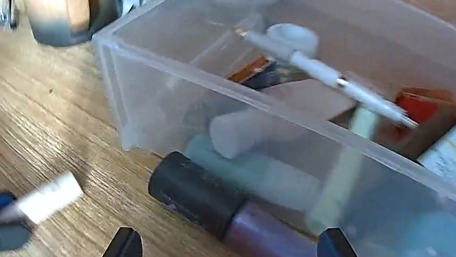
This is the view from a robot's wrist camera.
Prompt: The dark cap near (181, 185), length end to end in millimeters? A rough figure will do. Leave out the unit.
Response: 42

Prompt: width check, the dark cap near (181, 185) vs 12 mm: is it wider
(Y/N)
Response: Y.

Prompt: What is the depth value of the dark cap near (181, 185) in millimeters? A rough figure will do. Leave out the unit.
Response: 145

